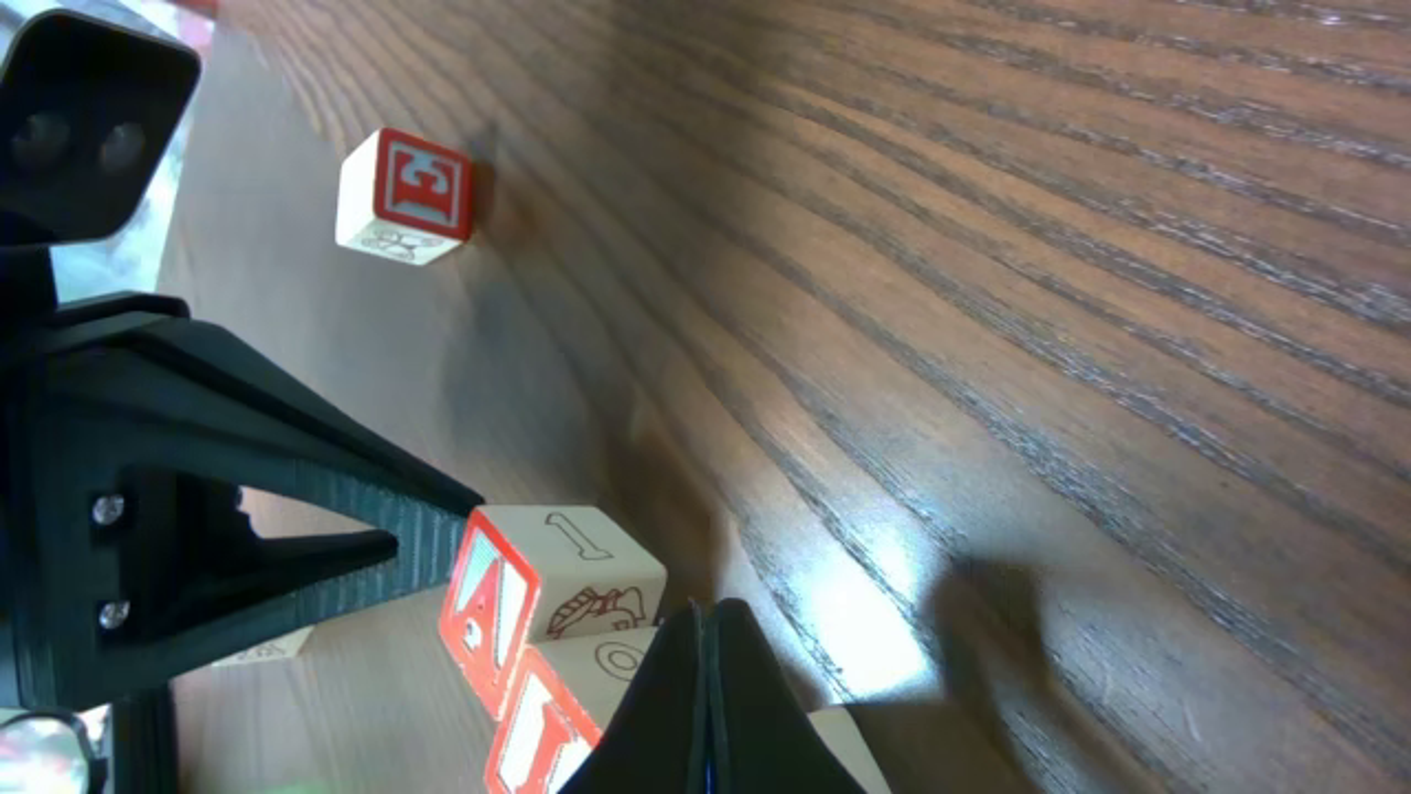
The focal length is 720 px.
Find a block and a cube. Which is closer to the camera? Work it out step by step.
Block: at (404, 177), depth ≈ 21.5 cm
Cube: at (576, 671), depth ≈ 11.9 cm
Depths: 11.9 < 21.5
Closer: cube
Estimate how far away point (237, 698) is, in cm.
35.8
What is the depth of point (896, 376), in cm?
11.3
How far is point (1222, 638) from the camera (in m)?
0.080
